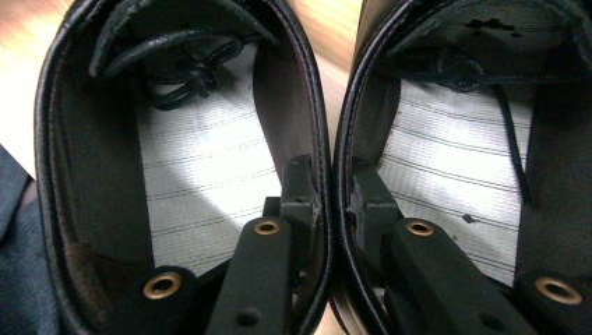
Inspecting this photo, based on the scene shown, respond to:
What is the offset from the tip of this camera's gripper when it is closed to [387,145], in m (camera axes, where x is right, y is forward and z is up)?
(0.050, 0.083, 0.020)

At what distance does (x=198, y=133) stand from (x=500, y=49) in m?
0.209

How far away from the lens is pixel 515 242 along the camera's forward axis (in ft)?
0.562

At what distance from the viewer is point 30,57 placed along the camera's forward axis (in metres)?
0.251

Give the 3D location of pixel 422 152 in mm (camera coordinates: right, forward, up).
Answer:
(80, 191, 9)

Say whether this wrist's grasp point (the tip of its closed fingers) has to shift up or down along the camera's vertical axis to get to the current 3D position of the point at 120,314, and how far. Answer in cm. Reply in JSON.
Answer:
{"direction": "down", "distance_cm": 1.9}

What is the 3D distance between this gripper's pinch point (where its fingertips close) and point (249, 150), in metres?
0.107

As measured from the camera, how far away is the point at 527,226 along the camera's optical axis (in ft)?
0.561

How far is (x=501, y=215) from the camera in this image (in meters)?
0.176

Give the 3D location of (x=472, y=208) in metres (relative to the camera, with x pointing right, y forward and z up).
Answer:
(0.105, 0.179, -0.025)

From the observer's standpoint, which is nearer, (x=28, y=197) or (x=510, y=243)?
(x=510, y=243)

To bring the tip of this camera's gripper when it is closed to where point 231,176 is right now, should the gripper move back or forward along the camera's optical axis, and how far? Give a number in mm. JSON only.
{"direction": "forward", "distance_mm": 95}

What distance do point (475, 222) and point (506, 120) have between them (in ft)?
0.231

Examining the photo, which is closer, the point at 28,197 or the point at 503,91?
the point at 503,91

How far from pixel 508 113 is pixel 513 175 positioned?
0.041m

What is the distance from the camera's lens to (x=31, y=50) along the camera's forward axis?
0.830 feet

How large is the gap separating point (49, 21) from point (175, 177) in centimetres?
19.2

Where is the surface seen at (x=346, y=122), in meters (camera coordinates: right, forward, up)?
(0.017, 0.098, 0.015)

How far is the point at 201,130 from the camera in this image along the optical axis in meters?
0.215

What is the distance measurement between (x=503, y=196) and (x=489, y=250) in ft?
0.110

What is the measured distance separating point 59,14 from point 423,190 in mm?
325

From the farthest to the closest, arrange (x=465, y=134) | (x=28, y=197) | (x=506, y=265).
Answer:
1. (x=28, y=197)
2. (x=465, y=134)
3. (x=506, y=265)

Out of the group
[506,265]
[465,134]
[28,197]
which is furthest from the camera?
[28,197]

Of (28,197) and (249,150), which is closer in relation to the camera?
(249,150)

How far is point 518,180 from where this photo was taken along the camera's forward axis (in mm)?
179

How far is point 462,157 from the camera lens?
18.7 cm

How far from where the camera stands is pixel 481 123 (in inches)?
7.61
